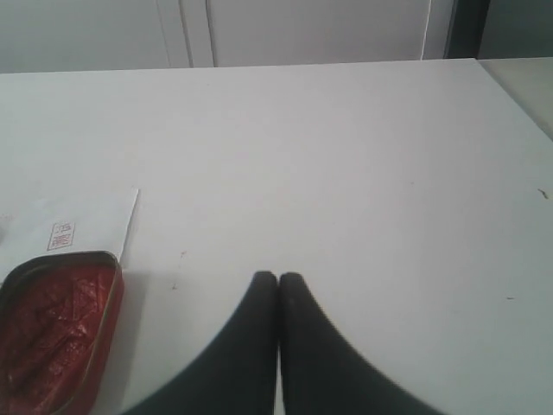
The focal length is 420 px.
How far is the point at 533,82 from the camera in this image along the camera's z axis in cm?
58.1

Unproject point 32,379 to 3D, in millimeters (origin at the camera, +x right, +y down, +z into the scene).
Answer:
(-151, 119, 268)

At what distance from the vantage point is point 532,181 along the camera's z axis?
405 millimetres

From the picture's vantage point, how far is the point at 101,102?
1.966 feet

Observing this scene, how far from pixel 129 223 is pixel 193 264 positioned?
8.6 cm

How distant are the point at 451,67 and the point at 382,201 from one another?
341 millimetres

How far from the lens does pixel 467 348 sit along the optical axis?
27.5 centimetres

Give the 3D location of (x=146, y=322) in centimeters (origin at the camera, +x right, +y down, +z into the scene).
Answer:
(-9.2, 9.7, 30.8)

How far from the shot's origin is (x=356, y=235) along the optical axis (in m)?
0.36

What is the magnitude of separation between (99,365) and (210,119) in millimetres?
334

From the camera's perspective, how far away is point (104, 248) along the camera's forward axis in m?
0.37

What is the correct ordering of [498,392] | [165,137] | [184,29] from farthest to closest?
[184,29] → [165,137] → [498,392]

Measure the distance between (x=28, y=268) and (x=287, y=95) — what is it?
37.7 centimetres

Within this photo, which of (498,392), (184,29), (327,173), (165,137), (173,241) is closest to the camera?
(498,392)

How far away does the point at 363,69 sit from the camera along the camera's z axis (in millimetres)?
643

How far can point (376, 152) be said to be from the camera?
1.509ft

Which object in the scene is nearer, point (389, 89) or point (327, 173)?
point (327, 173)

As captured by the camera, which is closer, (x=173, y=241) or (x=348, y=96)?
(x=173, y=241)

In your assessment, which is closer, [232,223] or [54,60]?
[232,223]

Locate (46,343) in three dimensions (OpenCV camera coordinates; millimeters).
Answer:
(-154, 105, 290)

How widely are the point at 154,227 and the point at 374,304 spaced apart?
0.668ft

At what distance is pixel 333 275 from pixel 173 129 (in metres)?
0.30

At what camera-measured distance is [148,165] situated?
0.47m
